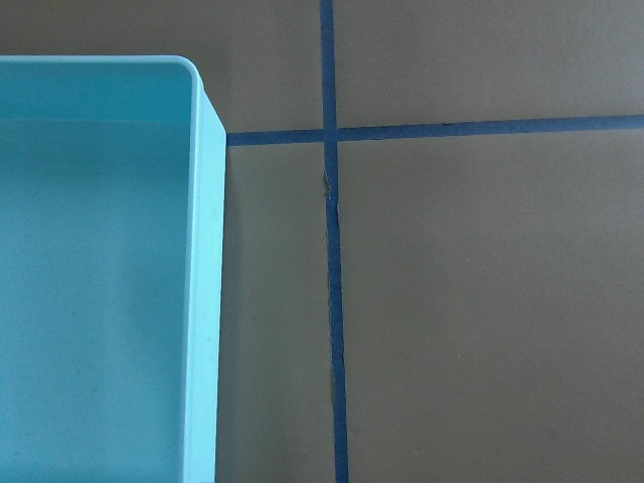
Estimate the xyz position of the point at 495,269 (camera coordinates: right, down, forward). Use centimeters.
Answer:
(13.4, 2.3, 36.2)

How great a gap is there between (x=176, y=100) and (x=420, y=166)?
18.7cm

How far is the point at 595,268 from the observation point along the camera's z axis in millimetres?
359

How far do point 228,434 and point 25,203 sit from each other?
9.61 inches

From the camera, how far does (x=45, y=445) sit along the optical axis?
14.32 inches

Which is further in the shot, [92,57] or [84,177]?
[84,177]

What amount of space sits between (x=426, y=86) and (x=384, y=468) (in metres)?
0.300

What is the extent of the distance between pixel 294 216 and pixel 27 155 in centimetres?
22.0

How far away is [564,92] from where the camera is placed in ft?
1.197

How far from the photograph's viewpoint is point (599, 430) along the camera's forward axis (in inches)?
13.97

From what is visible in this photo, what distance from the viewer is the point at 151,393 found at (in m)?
0.363

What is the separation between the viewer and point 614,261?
1.178 feet

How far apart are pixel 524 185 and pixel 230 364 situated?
0.883 feet

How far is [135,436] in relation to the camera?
0.362m

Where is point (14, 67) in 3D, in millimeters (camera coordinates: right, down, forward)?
(-183, -102, 274)

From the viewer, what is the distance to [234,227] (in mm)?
368

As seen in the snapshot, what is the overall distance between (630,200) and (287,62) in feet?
0.951

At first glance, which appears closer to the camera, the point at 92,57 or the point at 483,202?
the point at 92,57

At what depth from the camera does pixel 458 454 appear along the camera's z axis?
1.171 ft

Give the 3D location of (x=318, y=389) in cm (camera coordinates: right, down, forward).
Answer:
(-0.4, 11.7, 36.2)

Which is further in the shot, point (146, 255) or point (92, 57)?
point (146, 255)
